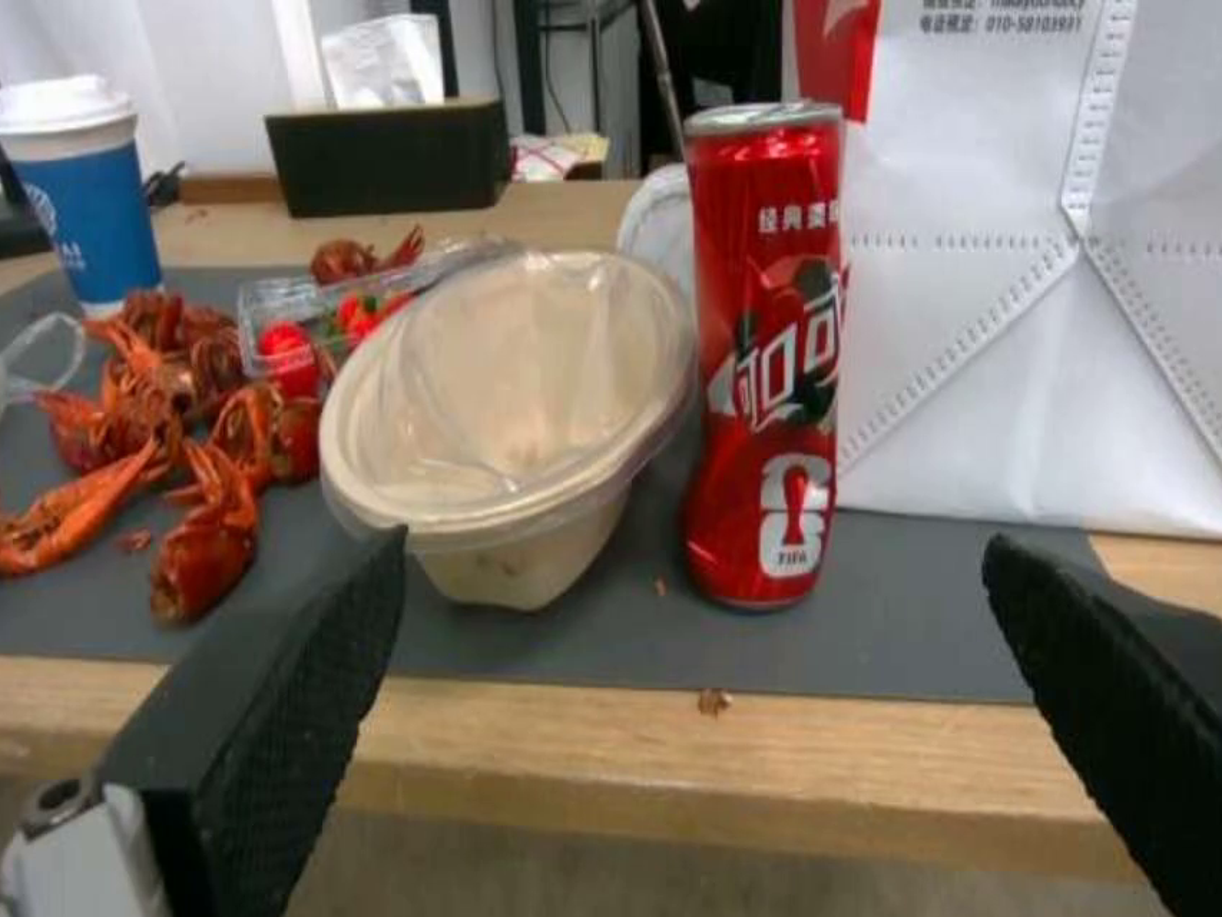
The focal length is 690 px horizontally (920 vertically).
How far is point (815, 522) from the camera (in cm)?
27.1
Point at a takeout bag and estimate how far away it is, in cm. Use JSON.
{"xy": [1092, 285], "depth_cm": 27.4}
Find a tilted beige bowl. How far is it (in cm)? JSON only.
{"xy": [510, 419], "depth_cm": 33.0}
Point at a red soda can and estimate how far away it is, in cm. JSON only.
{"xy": [770, 360], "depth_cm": 23.9}
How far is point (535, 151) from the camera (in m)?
1.27
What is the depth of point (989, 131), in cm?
25.8
